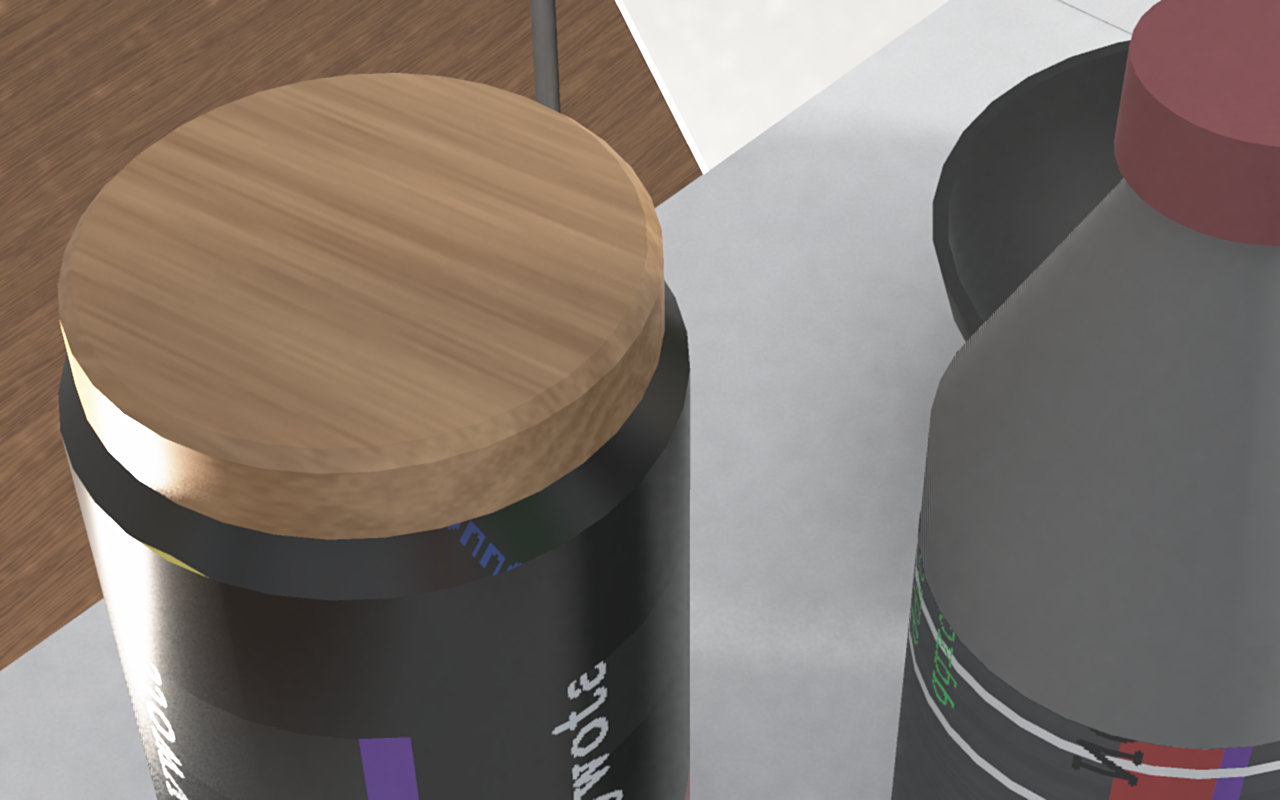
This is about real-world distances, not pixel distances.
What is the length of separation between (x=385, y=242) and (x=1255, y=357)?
0.106 metres

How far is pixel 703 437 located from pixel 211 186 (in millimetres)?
193

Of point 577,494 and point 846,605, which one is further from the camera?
point 846,605

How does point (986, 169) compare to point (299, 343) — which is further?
point (986, 169)

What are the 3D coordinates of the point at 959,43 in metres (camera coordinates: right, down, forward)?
(0.078, -0.087, 0.572)

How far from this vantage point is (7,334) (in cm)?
250.6

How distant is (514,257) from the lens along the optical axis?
288mm

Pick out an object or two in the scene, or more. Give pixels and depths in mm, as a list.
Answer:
- jar [386, 450]: 265 mm

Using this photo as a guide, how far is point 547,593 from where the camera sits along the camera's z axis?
285 millimetres

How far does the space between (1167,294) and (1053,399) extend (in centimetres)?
1.9

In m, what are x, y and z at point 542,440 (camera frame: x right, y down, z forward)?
(-0.011, 0.005, 0.273)

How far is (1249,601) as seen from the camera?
0.864 ft

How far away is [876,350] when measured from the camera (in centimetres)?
49.4

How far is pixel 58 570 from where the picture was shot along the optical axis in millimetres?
2264

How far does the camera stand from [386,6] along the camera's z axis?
2.931 meters

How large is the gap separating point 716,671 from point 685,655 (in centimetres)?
10.0

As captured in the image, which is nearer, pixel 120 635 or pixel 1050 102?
pixel 120 635

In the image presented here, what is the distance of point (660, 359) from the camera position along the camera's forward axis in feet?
0.980
